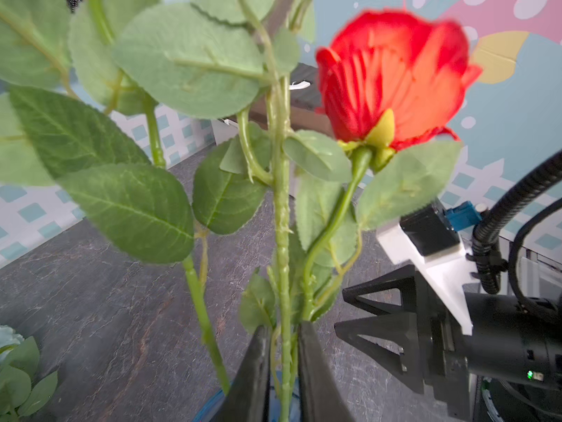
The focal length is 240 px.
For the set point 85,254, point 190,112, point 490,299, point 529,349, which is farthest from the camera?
point 85,254

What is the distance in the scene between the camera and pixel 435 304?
0.192 metres

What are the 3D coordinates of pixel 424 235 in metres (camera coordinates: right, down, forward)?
(0.101, 0.016, 0.164)

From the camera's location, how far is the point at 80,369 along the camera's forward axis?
1.099 feet

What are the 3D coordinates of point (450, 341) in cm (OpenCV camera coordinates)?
(12.1, 8.7, 16.9)

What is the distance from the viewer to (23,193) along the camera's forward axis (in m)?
0.438

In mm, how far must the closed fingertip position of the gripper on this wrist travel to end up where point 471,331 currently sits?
156

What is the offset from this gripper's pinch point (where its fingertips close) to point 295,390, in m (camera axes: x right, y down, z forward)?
(0.009, 0.062, 0.060)

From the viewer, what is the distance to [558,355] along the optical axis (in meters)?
0.153

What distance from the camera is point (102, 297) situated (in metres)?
0.399

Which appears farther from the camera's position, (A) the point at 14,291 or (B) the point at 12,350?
(A) the point at 14,291

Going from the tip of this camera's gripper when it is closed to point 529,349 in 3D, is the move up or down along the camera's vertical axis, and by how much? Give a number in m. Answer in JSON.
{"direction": "down", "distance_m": 0.039}

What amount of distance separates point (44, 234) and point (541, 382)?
741 mm

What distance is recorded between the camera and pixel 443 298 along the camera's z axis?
170mm

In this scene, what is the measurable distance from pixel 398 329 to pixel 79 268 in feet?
1.693

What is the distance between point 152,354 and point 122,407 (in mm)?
58

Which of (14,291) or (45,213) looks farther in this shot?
(45,213)

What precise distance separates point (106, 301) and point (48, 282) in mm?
116

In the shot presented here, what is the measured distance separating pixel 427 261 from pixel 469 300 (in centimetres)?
5.4

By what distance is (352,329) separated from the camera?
0.726 feet

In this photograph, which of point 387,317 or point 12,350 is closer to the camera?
point 387,317

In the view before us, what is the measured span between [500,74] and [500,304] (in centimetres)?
37.5

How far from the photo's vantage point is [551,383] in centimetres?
15.6

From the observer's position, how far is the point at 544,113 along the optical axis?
0.359 m

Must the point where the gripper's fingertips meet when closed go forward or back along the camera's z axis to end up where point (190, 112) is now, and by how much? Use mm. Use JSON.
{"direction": "back", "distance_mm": 22}

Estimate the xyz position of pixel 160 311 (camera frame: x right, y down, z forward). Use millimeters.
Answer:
(-193, 151, 386)

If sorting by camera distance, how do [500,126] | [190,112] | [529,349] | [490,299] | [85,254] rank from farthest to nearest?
[85,254] → [500,126] → [490,299] → [529,349] → [190,112]
